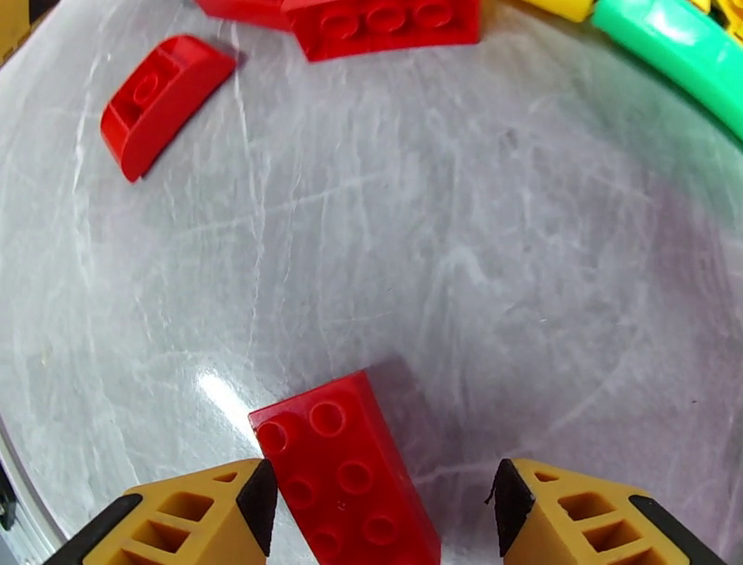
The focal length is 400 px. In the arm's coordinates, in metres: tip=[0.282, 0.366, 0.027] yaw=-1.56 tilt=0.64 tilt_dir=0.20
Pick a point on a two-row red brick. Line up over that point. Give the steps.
Two-row red brick: at (339, 459)
Spot straight below the gripper: (390, 480)
Gap right in the picture ≈ -0.012 m
Gap up in the picture ≈ 0.006 m
Picture right, in the arm's axes = (cos(yaw), sin(yaw)) = (cos(-1.56), sin(-1.56)) = (0.011, -1.000)
Picture up, in the arm's axes = (-sin(yaw), cos(yaw)) = (1.000, 0.011)
Move = gap right × picture right + gap up × picture up = -0.012 × (0.011, -1.000) + 0.006 × (1.000, 0.011) = (0.006, 0.012) m
Goal = tip + move = (0.282, 0.366) + (0.006, 0.012) = (0.288, 0.378) m
Distance to move = √(0.006² + 0.012²) = 0.013 m
Already lined up (within 0.02 m)? 0.013 < 0.02, so yes
